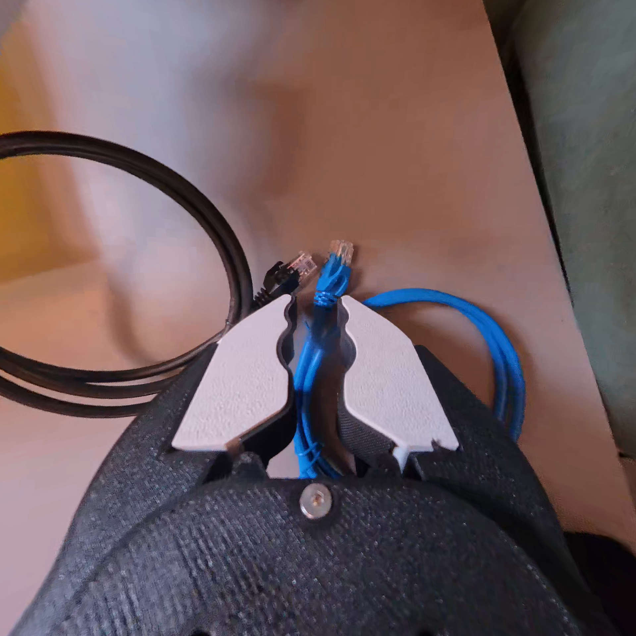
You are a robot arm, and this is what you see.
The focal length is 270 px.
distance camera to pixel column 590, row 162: 0.134 metres
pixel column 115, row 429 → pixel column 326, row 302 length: 0.142 metres
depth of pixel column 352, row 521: 0.047 metres
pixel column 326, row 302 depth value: 0.144 metres
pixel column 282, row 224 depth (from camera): 0.149 metres
